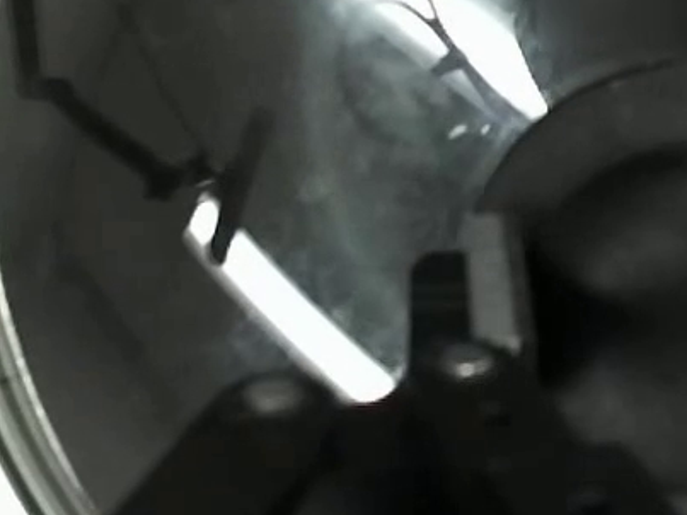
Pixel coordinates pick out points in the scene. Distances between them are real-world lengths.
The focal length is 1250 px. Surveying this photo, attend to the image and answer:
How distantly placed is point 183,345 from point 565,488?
13.9 cm

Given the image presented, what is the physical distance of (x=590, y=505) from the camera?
0.097 metres

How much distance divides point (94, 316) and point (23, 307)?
12 millimetres

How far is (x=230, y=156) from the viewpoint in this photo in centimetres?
22.4

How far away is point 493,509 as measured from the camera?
0.102m

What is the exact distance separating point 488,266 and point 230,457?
4.8cm

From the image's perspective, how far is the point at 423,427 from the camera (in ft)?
0.392

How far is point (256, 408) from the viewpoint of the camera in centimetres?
11.7

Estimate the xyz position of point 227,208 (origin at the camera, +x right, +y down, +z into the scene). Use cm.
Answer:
(-2.0, -0.9, 22.7)

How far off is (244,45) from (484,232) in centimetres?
7.9

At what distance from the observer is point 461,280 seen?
151 millimetres

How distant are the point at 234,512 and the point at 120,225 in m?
0.130

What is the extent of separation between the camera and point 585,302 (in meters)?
0.154

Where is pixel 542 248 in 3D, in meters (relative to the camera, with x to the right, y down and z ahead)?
(0.026, -0.001, 0.158)

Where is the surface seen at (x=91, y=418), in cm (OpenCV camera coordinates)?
(-4.5, 2.8, 23.2)

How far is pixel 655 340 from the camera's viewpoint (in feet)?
0.497

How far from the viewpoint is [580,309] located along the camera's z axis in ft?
0.506
